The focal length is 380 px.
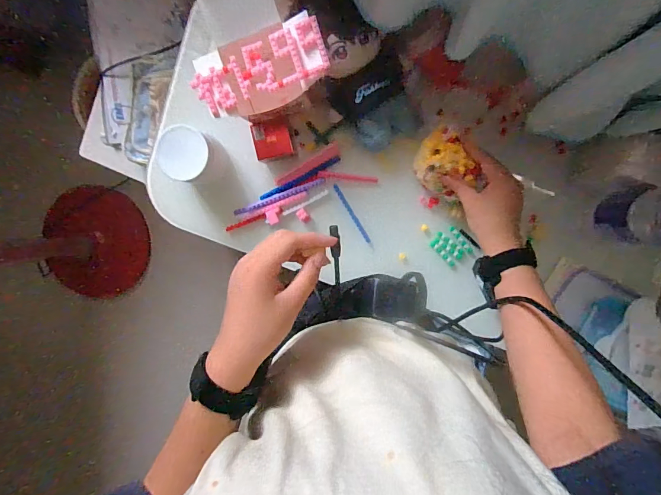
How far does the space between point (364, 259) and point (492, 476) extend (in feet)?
1.261

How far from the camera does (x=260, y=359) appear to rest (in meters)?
0.319

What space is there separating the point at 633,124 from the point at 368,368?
0.384 m

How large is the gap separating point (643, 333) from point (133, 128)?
914 mm

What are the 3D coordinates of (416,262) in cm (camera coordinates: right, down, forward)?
(13.1, 2.3, 58.0)

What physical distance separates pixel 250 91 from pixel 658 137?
461 mm

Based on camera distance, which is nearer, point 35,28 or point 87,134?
point 35,28

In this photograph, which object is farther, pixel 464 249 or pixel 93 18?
pixel 93 18

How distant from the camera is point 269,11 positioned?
479mm

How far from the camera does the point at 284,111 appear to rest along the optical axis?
538 millimetres

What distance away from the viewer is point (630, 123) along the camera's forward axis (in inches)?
16.08

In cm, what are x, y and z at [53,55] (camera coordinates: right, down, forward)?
(-51.5, -35.7, 70.6)

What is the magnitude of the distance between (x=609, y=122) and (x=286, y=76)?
377 mm

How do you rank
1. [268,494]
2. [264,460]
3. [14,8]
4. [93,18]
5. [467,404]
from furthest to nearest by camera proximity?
1. [93,18]
2. [14,8]
3. [467,404]
4. [264,460]
5. [268,494]

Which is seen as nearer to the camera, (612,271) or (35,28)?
(612,271)

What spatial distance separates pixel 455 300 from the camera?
22.33 inches

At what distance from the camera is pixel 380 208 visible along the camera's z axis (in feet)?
1.908

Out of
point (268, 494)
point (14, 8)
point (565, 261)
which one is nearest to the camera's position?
point (268, 494)

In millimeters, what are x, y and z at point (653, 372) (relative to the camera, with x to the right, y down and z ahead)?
(418, 162, 492)

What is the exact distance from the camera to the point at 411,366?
0.350m

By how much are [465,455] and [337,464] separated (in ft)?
0.263

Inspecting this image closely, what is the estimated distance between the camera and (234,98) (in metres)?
0.495

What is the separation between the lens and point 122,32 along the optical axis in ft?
2.564
